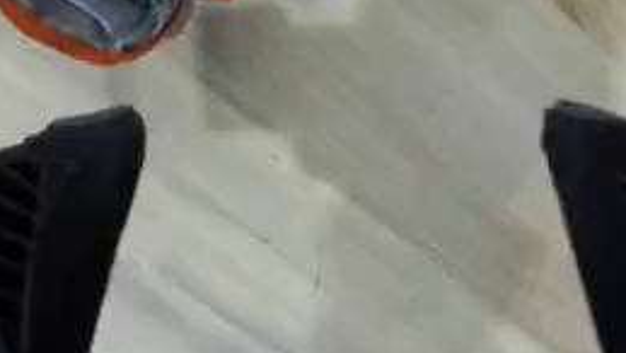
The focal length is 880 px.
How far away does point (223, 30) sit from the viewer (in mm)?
410

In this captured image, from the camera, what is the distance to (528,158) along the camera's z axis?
0.437 m

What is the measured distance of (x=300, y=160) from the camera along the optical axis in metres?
0.434

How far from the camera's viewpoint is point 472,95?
42.5 cm

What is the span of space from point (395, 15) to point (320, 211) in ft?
0.342

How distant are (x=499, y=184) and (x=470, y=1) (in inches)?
3.71

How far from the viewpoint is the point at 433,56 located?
0.417 m

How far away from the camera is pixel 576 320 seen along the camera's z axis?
1.537 ft

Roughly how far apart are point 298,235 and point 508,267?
4.27 inches

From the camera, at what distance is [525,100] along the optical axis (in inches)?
16.77

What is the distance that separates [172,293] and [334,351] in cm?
8.8

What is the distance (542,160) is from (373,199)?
86mm

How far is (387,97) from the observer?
0.424 m

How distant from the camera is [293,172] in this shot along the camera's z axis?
17.14 inches

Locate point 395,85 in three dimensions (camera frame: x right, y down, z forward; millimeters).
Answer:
(40, -44, 422)

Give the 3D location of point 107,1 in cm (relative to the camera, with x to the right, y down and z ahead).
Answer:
(-8.5, -7.3, 36.1)

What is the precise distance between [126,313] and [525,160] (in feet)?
0.701

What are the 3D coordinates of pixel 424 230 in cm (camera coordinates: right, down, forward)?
(5.6, 2.7, 44.8)
